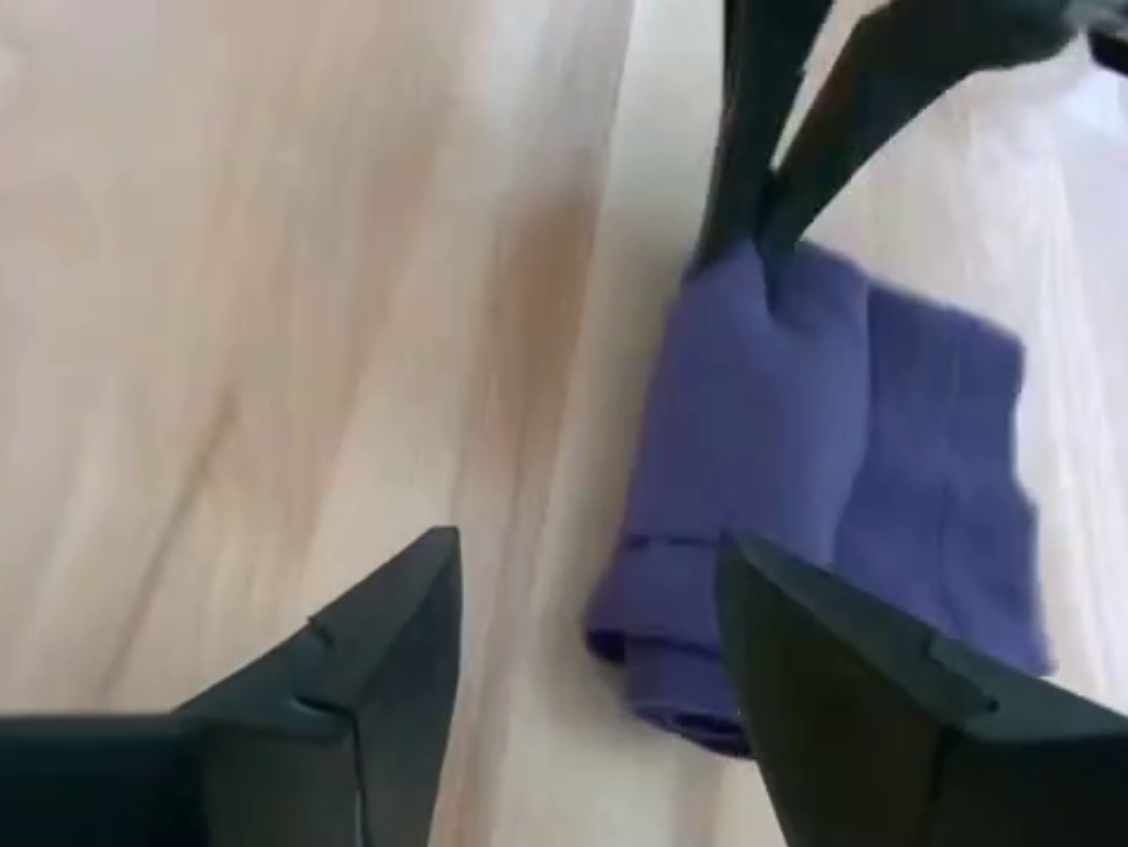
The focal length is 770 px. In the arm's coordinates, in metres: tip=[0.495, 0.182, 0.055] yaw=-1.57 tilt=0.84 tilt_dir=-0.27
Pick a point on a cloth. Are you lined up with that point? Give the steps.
Cloth: at (828, 434)
Going straight down, the gripper lands at: (487, 625)
Gap right in the picture ≈ 0.077 m
Gap up in the picture ≈ 0.045 m
Picture right, in the arm's axes = (cos(yaw), sin(yaw)) = (cos(-1.57), sin(-1.57)) = (0.001, -1.000)
Picture up, in the arm's axes = (-sin(yaw), cos(yaw)) = (1.000, 0.001)
Move = gap right × picture right + gap up × picture up = 0.077 × (0.001, -1.000) + 0.045 × (1.000, 0.001) = (0.045, -0.077) m
Target = tip + move = (0.495, 0.182) + (0.045, -0.077) = (0.540, 0.105) m
Length of the move = √(0.045² + (-0.077)²) = 0.089 m
Lined up (within 0.02 m)? 0.089 ≥ 0.02, so no
